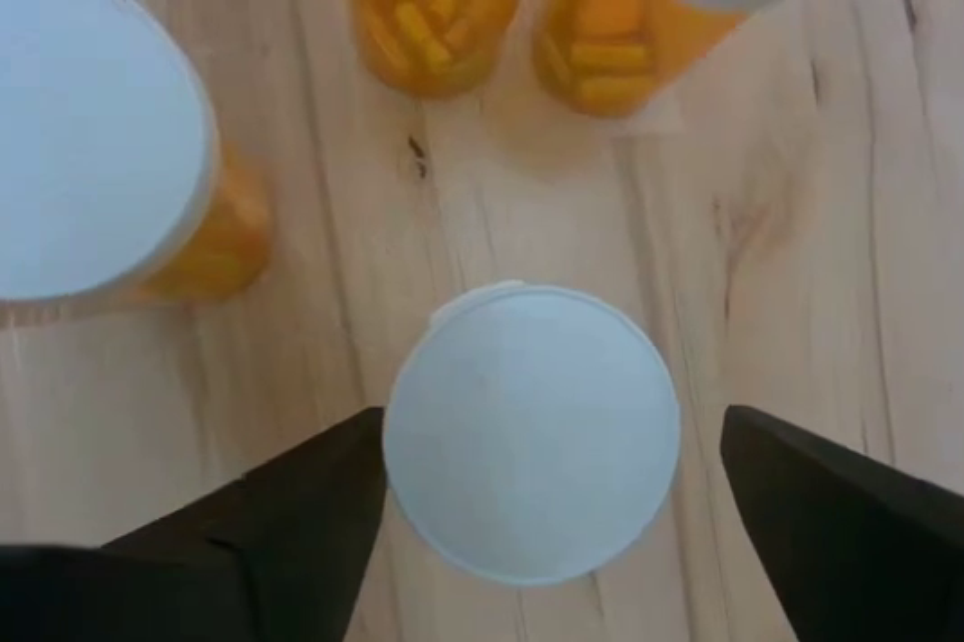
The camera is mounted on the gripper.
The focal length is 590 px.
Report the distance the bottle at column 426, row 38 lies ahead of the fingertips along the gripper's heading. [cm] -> 6 cm
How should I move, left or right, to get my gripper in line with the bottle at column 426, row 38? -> left
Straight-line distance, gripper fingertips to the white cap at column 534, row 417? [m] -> 0.03 m
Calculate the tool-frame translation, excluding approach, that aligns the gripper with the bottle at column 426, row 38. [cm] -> left: 3 cm; up: 7 cm
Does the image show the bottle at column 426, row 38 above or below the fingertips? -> above
